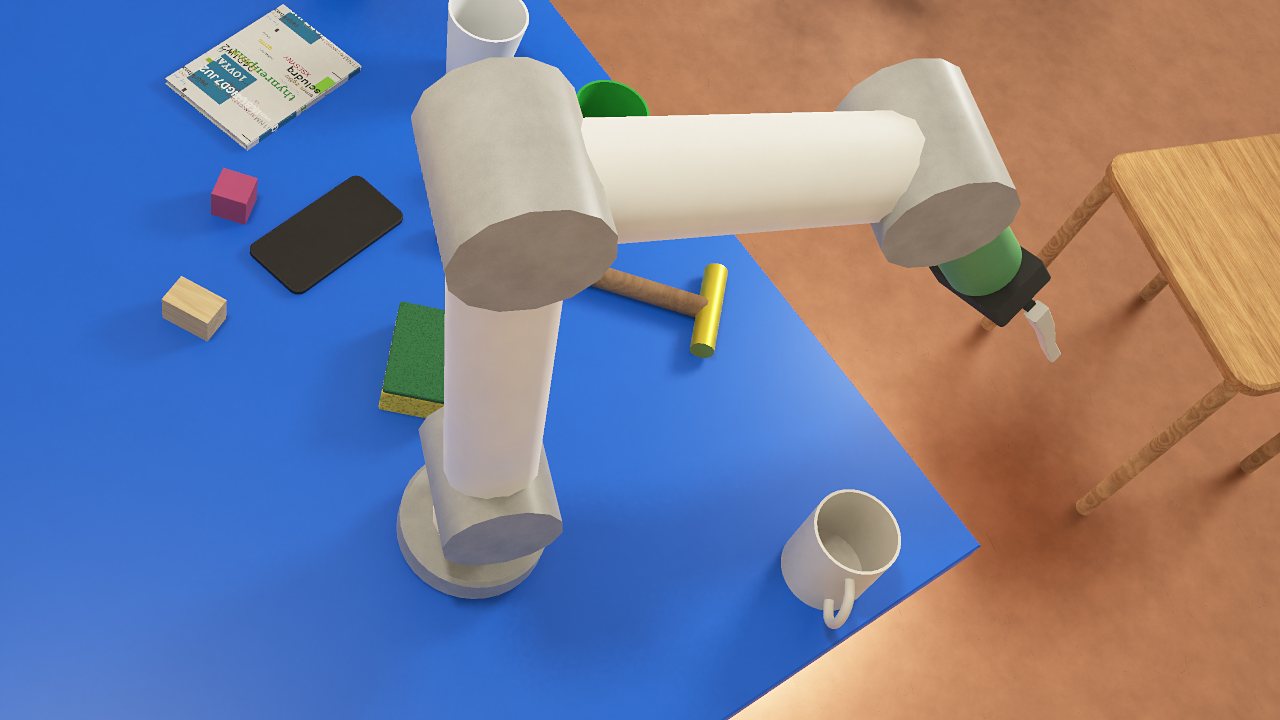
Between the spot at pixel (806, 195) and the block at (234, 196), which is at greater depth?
the block at (234, 196)
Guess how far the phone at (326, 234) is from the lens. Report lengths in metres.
about 1.45 metres
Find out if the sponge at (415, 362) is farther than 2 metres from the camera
no
